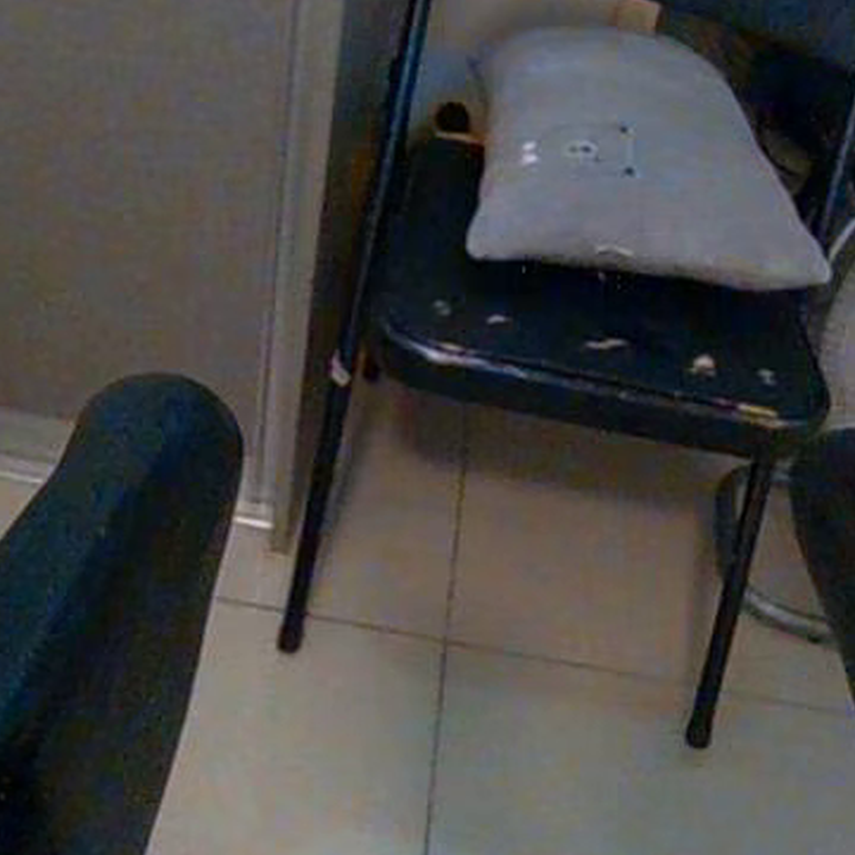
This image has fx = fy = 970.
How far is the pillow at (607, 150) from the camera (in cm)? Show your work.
Real size ≈ 24.4 cm
Opposite edges: (487, 136), (772, 170)
Size in the image = √((772 - 487)² + (170 - 136)²) = 287 px
Depth = focal length × real size / size in the image = 970 × 24.4 / 287 = 82.5 cm
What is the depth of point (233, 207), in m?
0.822
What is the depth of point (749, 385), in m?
0.761
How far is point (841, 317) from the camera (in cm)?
94.3
